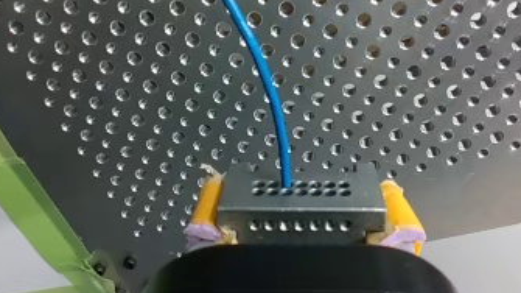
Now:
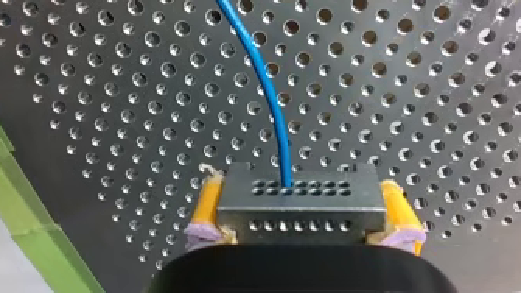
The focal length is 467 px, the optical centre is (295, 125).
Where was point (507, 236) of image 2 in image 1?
[483, 169]
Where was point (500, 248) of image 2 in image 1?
[475, 182]
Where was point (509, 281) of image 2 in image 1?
[484, 217]
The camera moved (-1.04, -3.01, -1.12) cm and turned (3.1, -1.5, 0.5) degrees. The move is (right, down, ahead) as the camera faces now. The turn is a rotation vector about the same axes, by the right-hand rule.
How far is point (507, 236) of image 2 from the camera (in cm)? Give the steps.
In image 1: (483, 169)
Lens distortion: small
Corrected for the turn = (483, 169) rotated by (-3.1, 1.5, -0.5) degrees = (499, 194)
Shift in y = 194 − 236 = -42 px
Pixels from centre = 194 − 125 = 69 px
Depth = (focal length × move down − pixels from centre × move ahead) / shift = (467 × (-3.01) − 69 × (-1.12)) / (-42) = (-1405.67 − (-77.28)) / (-42) = -1328.39 / (-42) = 31.6 cm
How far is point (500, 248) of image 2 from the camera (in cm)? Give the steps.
In image 1: (475, 182)
Lens distortion: small
Corrected for the turn = (475, 182) rotated by (-3.1, 1.5, -0.5) degrees = (491, 207)
Shift in y = 207 − 248 = -41 px
Pixels from centre = 207 − 125 = 82 px
Depth = (focal length × move down − pixels from centre × move ahead) / shift = (467 × (-3.01) − 82 × (-1.12)) / (-41) = (-1405.67 − (-91.84)) / (-41) = -1313.83 / (-41) = 32.0 cm
